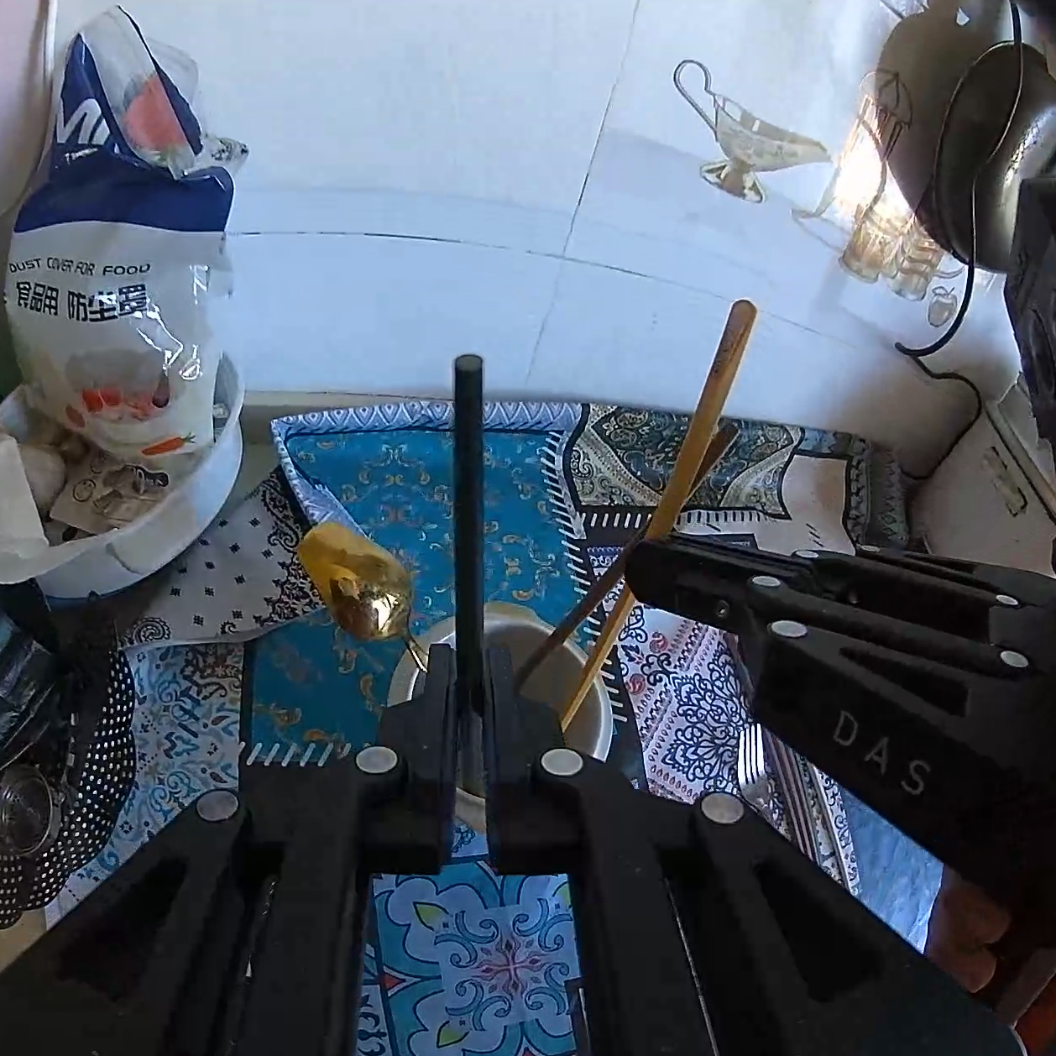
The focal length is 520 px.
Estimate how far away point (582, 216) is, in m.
0.271
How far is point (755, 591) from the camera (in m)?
0.099
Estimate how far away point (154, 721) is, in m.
0.240
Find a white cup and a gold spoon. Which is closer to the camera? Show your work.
White cup: pixel (511, 628), depth ≈ 21.8 cm
Gold spoon: pixel (357, 578), depth ≈ 18.2 cm
Comparison: 18.2 < 21.8
Closer: gold spoon
